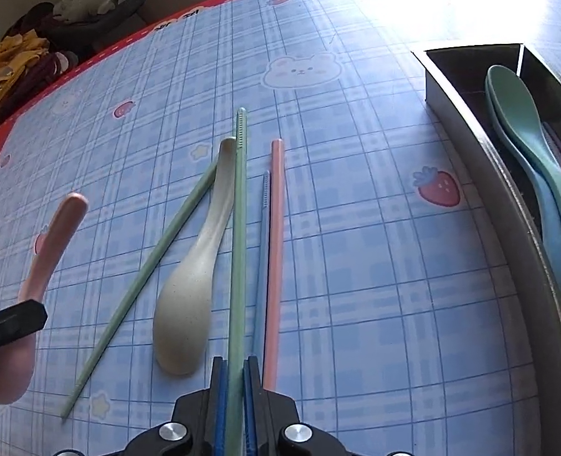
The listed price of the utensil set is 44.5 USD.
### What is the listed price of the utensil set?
The listed price of the utensil set is 44.5 USD.

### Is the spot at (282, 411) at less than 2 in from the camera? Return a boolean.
false

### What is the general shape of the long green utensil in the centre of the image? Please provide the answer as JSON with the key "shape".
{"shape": "long, thin stick"}

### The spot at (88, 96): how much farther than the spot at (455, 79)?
7.2 in

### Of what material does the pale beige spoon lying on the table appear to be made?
Apparently plastic

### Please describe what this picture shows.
The picture shows coloured chopsticks and a beige spoon on a blue plaid table covering, with a black gripper at the bottom edge, a pink utensil held at the left, and an open container of spoons at the right.

